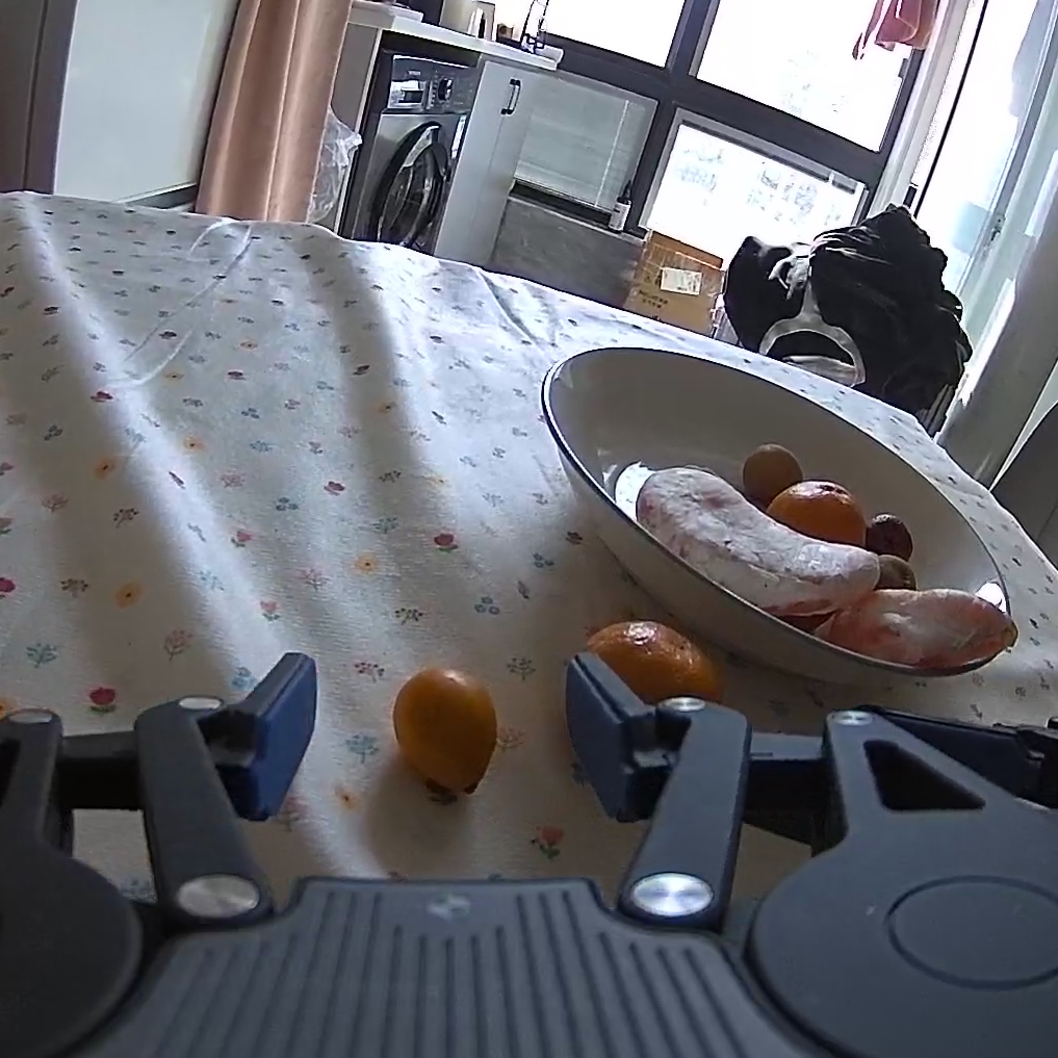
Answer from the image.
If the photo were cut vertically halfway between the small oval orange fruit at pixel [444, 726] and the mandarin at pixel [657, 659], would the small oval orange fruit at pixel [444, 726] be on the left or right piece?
Left
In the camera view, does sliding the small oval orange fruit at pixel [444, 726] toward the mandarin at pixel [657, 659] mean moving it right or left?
Right
